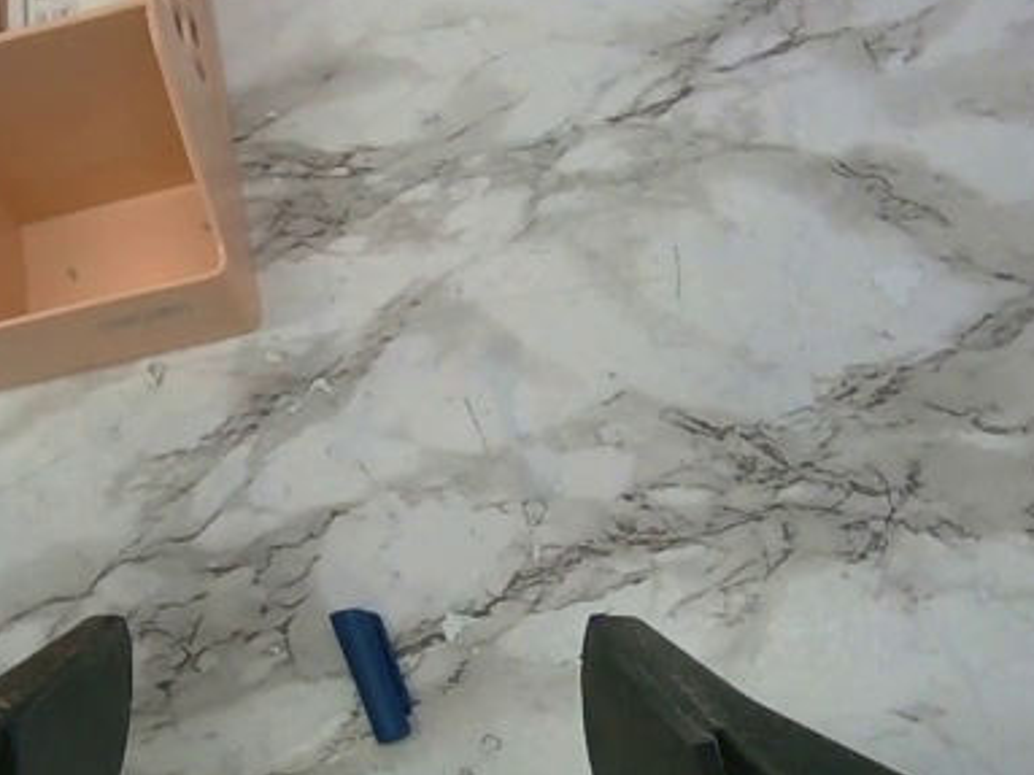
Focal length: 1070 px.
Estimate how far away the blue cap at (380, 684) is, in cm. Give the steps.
Physical span: about 4.0 cm
Edges: (352, 612), (401, 738)
Apparent span = sqrt((401 - 352)^2 + (738 - 612)^2) = 135 px
Distance = focal length * physical span / apparent span = 1070 * 4.0 / 135 = 31.7 cm
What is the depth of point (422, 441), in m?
0.34
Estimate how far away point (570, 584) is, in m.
0.33
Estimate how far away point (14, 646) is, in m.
0.34
